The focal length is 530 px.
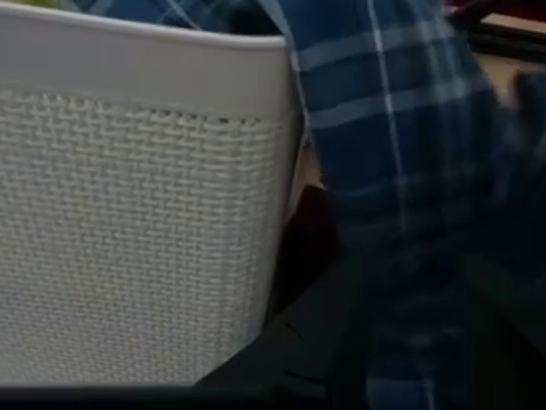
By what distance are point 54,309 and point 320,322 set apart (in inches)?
6.55

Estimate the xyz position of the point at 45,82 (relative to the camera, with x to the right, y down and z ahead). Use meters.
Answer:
(-0.056, -0.031, 0.142)

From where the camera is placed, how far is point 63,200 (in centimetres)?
17.2

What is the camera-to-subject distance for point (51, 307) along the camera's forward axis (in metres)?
0.214

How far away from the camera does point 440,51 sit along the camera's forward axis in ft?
0.446

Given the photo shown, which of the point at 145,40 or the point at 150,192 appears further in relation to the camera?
the point at 150,192

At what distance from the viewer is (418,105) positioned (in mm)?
137

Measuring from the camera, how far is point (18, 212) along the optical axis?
17.8cm

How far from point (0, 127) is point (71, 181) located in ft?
0.074

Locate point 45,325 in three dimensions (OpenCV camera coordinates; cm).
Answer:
(-8.6, 4.6, 22.4)

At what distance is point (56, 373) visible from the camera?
254 mm

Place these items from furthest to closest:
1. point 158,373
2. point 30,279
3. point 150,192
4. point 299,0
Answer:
point 158,373, point 30,279, point 150,192, point 299,0

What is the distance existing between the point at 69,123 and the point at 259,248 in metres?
0.071

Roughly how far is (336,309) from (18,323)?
7.24 inches

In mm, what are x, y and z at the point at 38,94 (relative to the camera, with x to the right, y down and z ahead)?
(-58, -28, 145)

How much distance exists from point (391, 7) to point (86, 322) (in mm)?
163

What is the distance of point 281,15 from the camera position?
0.128 metres

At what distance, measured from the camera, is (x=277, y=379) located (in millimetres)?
61

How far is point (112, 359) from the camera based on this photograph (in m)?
0.239

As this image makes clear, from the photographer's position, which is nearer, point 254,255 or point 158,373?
point 254,255

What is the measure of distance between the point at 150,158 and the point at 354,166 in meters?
0.058

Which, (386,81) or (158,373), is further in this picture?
(158,373)

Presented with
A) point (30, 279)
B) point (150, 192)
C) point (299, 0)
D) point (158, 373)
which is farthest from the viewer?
point (158, 373)
